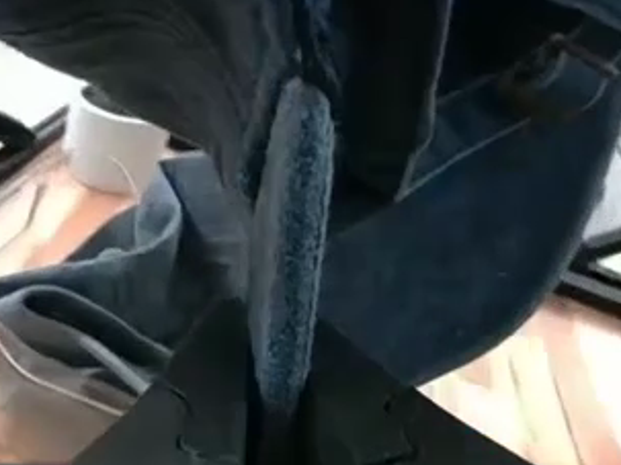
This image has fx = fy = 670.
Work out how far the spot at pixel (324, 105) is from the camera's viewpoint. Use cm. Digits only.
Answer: 7.6
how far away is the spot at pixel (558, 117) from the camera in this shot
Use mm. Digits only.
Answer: 146
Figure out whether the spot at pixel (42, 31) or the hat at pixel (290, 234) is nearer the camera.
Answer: hat at pixel (290, 234)
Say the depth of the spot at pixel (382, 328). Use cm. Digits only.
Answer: 16.0
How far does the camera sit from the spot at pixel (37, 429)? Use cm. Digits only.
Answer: 31.3
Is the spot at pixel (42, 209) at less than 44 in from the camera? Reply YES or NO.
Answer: YES
